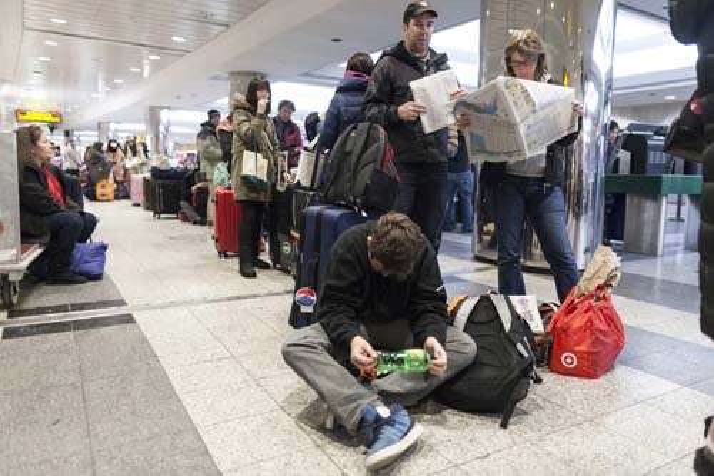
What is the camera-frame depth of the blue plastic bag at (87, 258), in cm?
450.0
